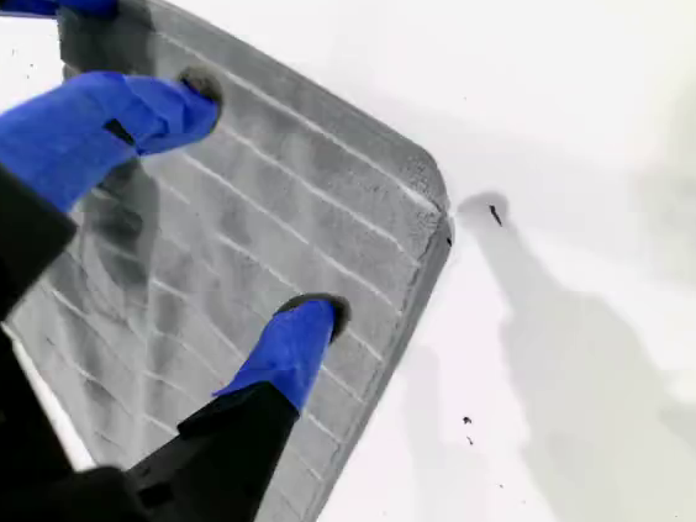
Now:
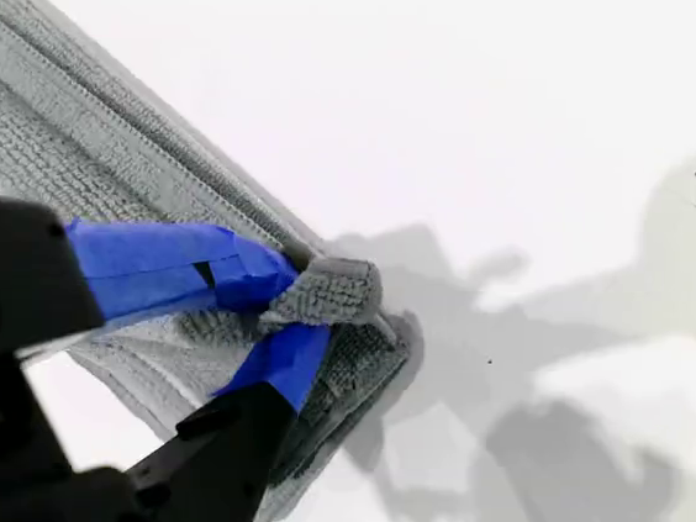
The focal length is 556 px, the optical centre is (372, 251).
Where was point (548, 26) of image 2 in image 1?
[457, 378]
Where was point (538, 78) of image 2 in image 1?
[454, 403]
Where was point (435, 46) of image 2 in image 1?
[402, 375]
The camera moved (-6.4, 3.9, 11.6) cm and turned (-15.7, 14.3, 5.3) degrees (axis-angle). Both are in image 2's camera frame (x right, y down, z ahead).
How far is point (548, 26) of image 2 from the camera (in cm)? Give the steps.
Match in image 1: (457, 378)
Lens distortion: small
With the camera's turn undone = (457, 378) rotated by (15.7, -14.3, -5.3) degrees = (320, 221)
Parallax in x = 320 − 548 = -228 px
Pixels from centre = 320 − 372 = -52 px
Depth = (focal length × move right − pixels from centre × move ahead) ÷ parallax = (556 × (-6.4) − (-52) × 11.6) ÷ (-228) = (-3558.4 − (-603.2)) ÷ (-228) = -2955.2 ÷ (-228) = 13.0 cm
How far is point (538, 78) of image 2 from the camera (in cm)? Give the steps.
Match in image 1: (454, 403)
Lens distortion: small
With the camera's turn undone = (454, 403) rotated by (15.7, -14.3, -5.3) degrees = (320, 244)
Parallax in x = 320 − 538 = -218 px
Pixels from centre = 320 − 372 = -52 px
Depth = (focal length × move right − pixels from centre × move ahead) ÷ parallax = (556 × (-6.4) − (-52) × 11.6) ÷ (-218) = (-3558.4 − (-603.2)) ÷ (-218) = -2955.2 ÷ (-218) = 13.6 cm
